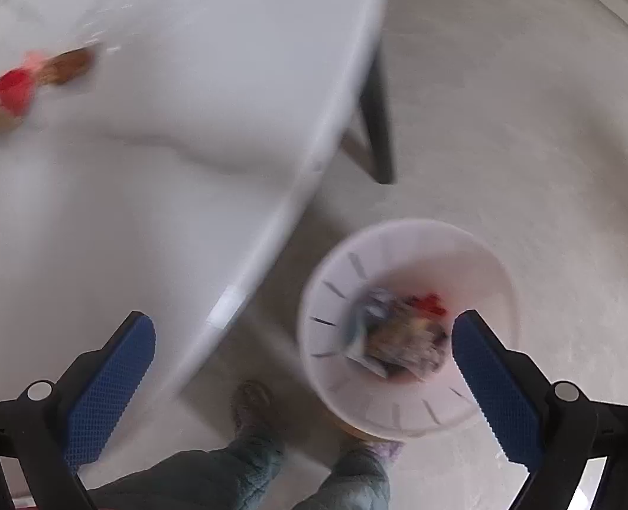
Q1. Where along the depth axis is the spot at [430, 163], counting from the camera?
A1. 95.4 cm.

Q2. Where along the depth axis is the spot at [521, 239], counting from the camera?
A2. 86.7 cm.

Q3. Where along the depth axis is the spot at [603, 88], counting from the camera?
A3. 88.2 cm.

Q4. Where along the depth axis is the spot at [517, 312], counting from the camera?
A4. 35.8 cm.

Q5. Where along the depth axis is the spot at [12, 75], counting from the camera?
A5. 24.5 cm.

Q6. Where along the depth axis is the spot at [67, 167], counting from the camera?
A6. 23.5 cm.

